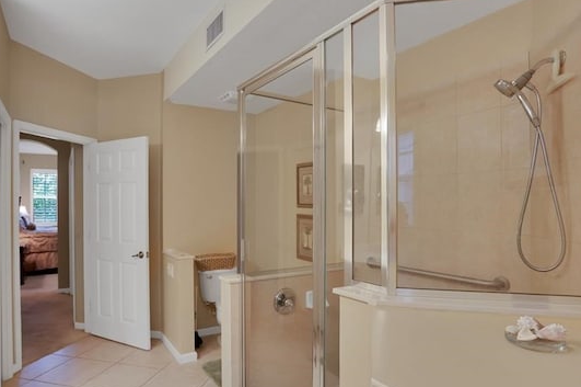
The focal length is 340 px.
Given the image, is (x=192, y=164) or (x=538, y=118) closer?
(x=538, y=118)

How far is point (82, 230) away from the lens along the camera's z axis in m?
3.70

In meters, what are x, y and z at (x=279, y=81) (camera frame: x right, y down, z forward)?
(-0.07, -0.67, 2.09)

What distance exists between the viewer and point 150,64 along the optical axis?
3.29m

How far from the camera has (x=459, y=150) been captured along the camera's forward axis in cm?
202

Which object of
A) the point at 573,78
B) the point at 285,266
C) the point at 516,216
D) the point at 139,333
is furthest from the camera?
the point at 139,333

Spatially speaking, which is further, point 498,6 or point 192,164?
point 192,164

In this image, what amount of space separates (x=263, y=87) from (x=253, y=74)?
0.62 meters

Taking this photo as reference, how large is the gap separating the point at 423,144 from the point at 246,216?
3.90 ft

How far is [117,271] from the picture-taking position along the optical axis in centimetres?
329

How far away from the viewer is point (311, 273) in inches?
71.5

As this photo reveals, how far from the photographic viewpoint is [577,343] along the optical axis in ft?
3.06

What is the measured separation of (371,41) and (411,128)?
2.02ft

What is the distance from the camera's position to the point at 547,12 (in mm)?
1580

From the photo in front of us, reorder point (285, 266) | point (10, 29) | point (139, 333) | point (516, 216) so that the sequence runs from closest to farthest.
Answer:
point (516, 216) < point (285, 266) < point (10, 29) < point (139, 333)

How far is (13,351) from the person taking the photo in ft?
8.72

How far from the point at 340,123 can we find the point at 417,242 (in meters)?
0.78

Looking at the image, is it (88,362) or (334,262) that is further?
(88,362)

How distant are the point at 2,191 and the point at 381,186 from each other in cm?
285

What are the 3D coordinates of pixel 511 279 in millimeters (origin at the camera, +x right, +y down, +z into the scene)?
(1092, 426, 1729)

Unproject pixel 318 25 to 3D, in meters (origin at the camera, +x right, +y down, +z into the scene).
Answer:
(0.16, -0.96, 2.01)

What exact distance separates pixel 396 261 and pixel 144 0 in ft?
7.41

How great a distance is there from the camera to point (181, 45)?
293cm
